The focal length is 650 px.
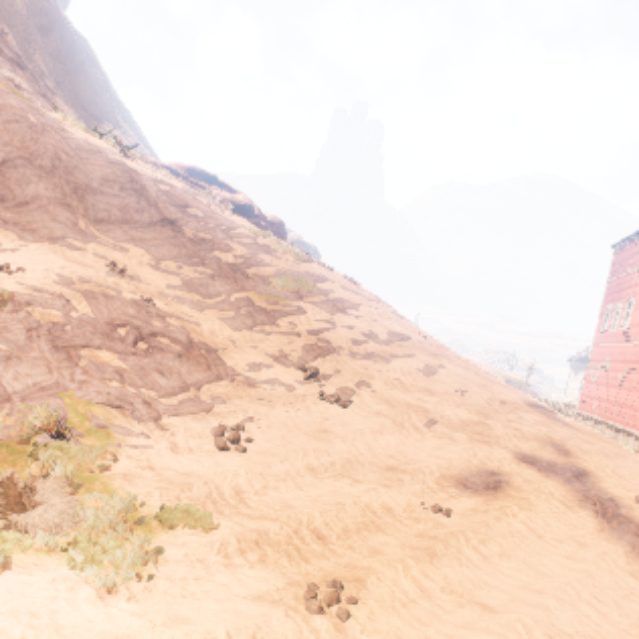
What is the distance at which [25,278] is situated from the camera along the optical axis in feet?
36.7

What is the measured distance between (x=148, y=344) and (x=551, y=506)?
7.12 metres

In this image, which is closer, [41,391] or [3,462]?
[3,462]

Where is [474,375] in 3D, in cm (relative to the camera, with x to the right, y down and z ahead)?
(373, 143, 1553)

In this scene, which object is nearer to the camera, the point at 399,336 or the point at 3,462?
the point at 3,462

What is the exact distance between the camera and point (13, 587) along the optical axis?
4.98 metres

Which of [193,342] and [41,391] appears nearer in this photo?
[41,391]

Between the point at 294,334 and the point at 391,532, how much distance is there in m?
7.15

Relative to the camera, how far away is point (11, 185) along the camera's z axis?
14671mm

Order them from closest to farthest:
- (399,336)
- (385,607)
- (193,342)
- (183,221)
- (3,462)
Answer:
1. (385,607)
2. (3,462)
3. (193,342)
4. (399,336)
5. (183,221)

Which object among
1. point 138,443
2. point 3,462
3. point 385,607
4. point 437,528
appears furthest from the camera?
point 138,443

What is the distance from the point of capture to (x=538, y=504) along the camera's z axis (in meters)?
9.43

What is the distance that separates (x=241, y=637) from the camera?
15.8 ft

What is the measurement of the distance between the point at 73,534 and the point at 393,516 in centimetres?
398

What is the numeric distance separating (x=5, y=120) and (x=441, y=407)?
1257 cm

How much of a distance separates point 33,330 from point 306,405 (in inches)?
181

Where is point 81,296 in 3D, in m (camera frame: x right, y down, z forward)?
(-4.11, -0.32, 11.36)

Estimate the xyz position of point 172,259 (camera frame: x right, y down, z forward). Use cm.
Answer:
(-351, -131, 1581)

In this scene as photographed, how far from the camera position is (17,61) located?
31.5 metres

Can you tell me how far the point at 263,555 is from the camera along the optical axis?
6.54m

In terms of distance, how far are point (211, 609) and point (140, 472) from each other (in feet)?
11.0

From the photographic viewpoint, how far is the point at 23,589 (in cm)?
497

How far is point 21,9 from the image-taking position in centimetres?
5415
